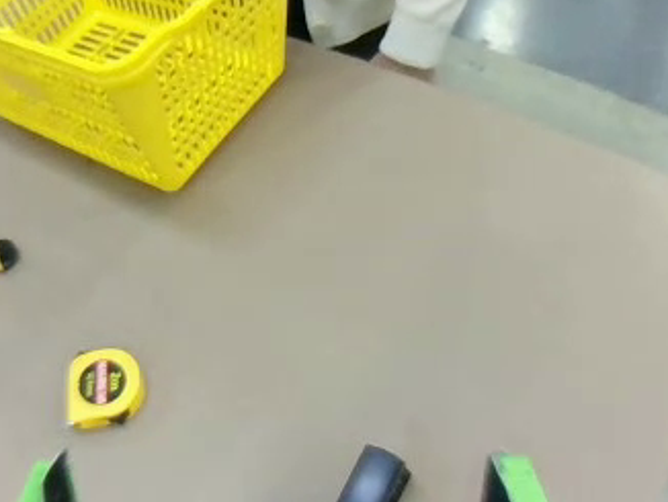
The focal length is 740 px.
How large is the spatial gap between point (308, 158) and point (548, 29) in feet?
5.624

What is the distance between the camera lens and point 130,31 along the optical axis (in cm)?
80.5

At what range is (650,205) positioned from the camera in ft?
2.023

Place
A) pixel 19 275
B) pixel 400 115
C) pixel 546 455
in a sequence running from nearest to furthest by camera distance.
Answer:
pixel 546 455, pixel 19 275, pixel 400 115

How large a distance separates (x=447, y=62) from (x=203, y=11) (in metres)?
1.639

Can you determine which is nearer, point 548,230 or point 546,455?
point 546,455

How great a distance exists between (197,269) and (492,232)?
9.85 inches

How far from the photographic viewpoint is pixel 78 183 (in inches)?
27.03

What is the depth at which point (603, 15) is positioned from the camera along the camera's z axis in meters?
2.165

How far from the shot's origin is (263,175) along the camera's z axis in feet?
2.195

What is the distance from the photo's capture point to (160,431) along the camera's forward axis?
0.537 meters

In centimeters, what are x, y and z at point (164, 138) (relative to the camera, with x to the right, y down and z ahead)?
(-13.7, -9.2, 59.0)

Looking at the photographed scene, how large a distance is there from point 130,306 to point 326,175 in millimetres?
209

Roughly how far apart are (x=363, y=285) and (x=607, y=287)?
19.9 cm

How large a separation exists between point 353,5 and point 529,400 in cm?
48.5

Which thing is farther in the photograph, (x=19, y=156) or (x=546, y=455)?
(x=19, y=156)

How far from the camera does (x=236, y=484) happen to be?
0.510 metres

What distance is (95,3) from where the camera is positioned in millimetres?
816

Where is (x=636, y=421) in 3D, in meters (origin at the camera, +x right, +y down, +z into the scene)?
(0.225, 0.125, 0.510)

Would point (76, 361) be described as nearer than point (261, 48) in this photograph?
Yes

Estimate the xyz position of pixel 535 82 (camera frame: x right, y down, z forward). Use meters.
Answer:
(0.573, -0.469, 2.004)

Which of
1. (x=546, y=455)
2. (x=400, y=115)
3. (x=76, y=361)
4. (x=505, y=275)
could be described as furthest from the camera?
(x=400, y=115)

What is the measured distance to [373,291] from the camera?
592 millimetres
